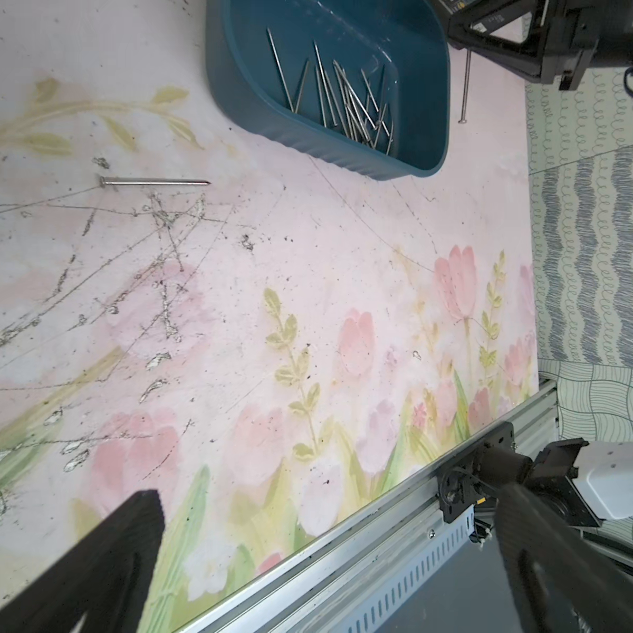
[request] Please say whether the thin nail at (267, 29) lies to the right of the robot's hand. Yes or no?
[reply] no
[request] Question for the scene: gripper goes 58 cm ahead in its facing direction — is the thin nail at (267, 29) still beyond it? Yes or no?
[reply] no
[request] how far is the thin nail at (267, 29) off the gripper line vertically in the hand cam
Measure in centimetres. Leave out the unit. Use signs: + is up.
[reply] 15.1
